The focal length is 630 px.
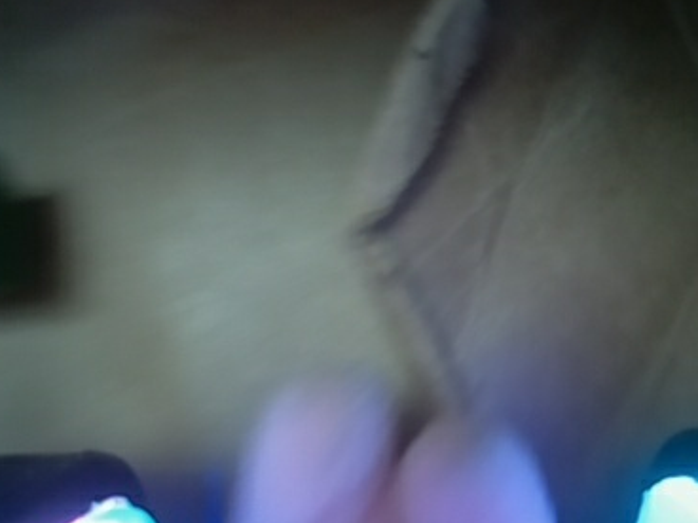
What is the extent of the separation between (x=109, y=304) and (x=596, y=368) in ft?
0.215

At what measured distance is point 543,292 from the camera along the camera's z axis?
0.260 feet

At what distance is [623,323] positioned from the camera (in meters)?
0.079

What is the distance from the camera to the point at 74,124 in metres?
0.087

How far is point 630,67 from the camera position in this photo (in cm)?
7.9

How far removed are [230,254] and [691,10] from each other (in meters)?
0.068

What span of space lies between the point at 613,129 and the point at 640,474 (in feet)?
0.146

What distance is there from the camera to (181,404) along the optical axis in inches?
3.29

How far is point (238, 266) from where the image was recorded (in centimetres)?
8.5

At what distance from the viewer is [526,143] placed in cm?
7.9

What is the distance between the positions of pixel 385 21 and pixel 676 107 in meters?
0.040

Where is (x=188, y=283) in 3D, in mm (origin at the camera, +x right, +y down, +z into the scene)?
(-22, 3, 85)

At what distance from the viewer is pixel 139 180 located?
0.284 feet

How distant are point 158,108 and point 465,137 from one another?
0.042m

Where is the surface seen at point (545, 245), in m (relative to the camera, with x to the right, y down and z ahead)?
(0.025, -0.002, 0.079)

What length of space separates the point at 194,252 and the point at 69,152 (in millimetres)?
23

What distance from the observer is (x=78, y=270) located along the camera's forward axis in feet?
0.283

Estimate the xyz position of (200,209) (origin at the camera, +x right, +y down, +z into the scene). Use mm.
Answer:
(-20, -7, 86)
